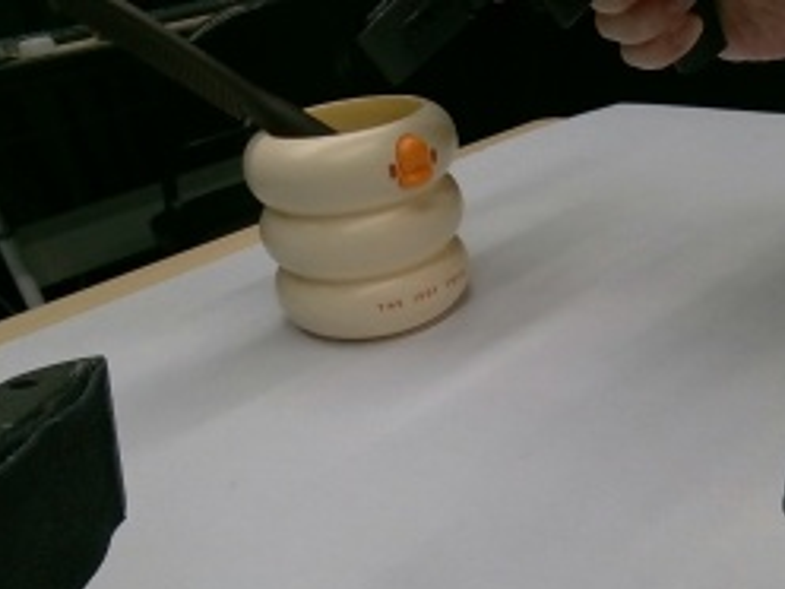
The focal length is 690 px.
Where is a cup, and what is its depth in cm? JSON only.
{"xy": [356, 191], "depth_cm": 29.4}
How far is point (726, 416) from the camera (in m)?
0.255
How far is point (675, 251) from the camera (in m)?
0.382
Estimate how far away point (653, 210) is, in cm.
44.0
